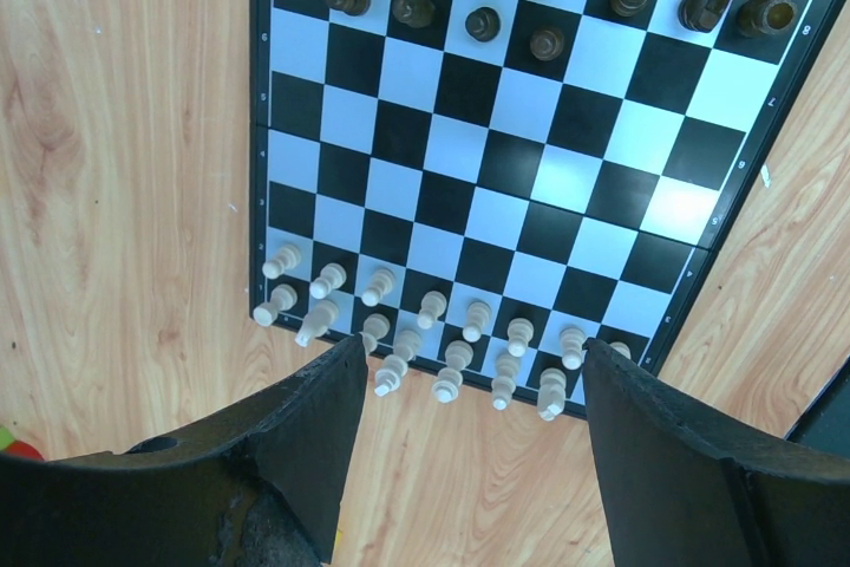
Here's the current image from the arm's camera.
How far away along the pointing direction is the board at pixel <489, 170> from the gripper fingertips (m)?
Roughly 0.150m.

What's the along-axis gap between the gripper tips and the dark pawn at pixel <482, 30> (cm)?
Roughly 17.2cm.

